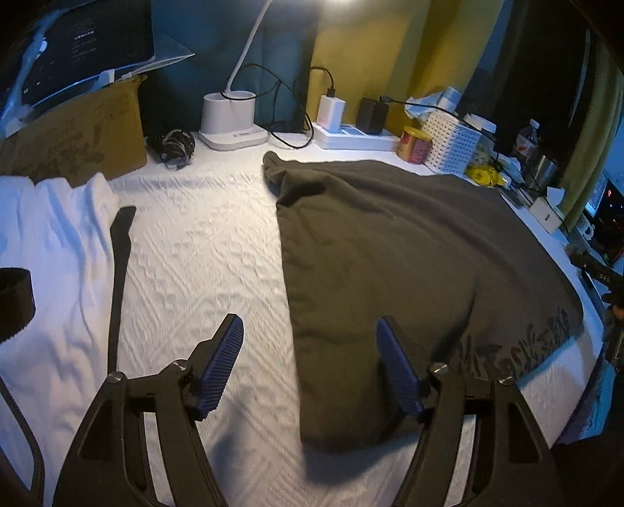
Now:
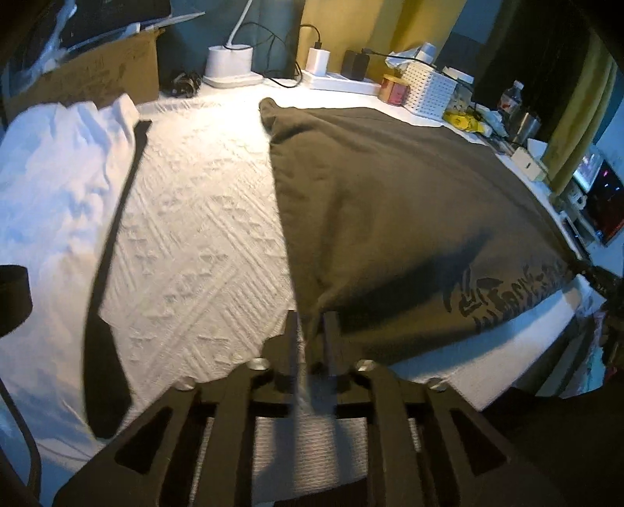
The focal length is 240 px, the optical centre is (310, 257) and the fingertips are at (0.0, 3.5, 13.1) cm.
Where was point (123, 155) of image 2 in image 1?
[101, 272]
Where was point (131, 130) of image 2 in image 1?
[107, 234]
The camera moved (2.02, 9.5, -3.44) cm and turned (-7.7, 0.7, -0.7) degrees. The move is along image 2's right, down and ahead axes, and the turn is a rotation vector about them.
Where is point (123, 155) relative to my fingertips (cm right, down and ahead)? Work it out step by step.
Match in image 1: (101, 272)
Lens distortion: too large to triangulate
Estimated depth ≈ 16.3 cm
Right of the camera ≈ -18.2 cm
Down from the camera ≈ -9.9 cm
From the fingertips = (right, down, depth) - fingertips = (-18.2, -9.9, 16.3) - (0.0, 3.5, 13.1) = (-18.2, -13.4, 3.2) cm
Between the fingers? no
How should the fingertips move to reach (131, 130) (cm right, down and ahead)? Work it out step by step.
Match in image 1: (107, 234)
Lens distortion: too large to triangulate
Estimated depth ≈ 17.6 cm
Right of the camera ≈ -19.3 cm
Down from the camera ≈ -13.7 cm
From the fingertips = (right, down, depth) - fingertips = (-19.3, -13.7, 17.6) - (0.0, 3.5, 13.1) = (-19.3, -17.2, 4.5) cm
Between the fingers? no
